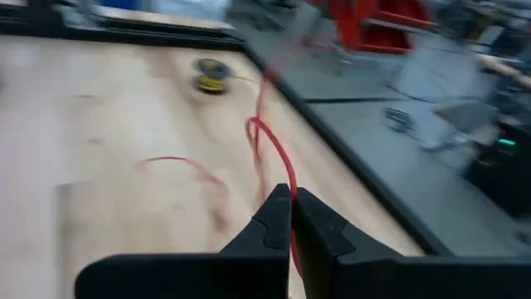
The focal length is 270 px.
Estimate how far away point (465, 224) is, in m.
1.641
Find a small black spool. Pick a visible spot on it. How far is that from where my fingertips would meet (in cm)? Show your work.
Where the fingertips would meet: at (292, 197), depth ≈ 10.9 cm
Small black spool: at (209, 82), depth ≈ 45.8 cm
Forward = object depth − fingertip depth = 45.8 − 10.9 = 34.9 cm
Right of the fingertips ≈ -10.8 cm
Down from the fingertips ≈ -13.6 cm
Total distance = √(forward² + right² + down²) = √(34.9² + (-10.8)² + (-13.6)²) = 39.0 cm
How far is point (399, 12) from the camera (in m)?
2.867
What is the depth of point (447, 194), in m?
1.835
